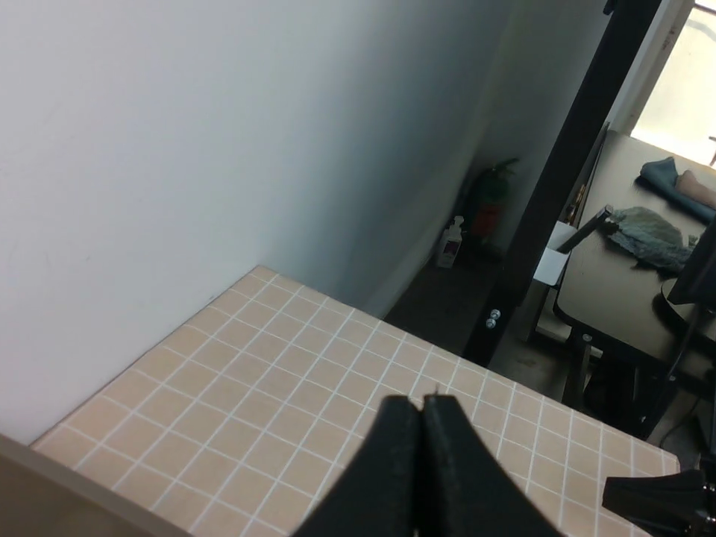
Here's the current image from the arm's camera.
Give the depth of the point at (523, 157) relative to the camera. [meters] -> 2.466
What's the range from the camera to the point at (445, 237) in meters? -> 2.562
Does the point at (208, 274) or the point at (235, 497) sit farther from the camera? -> point at (208, 274)
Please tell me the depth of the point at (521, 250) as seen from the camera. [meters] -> 0.945
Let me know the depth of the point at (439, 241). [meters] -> 2.576
